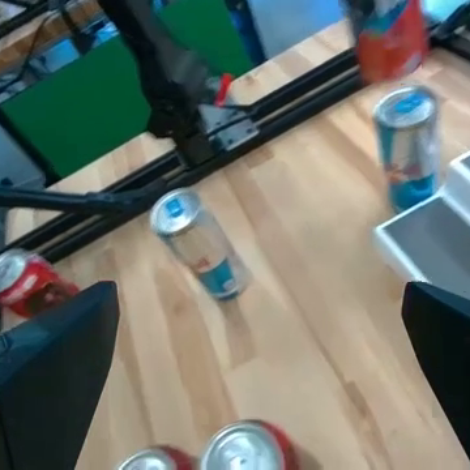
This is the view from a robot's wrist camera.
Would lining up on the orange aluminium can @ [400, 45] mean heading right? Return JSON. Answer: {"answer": true}
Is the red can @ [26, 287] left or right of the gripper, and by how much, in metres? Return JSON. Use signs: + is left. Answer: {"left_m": 0.228}
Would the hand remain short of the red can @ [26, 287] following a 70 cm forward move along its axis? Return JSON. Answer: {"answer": false}
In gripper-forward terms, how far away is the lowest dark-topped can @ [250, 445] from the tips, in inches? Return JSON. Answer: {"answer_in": 4.1}
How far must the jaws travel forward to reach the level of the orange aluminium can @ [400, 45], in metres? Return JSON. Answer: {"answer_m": 0.320}
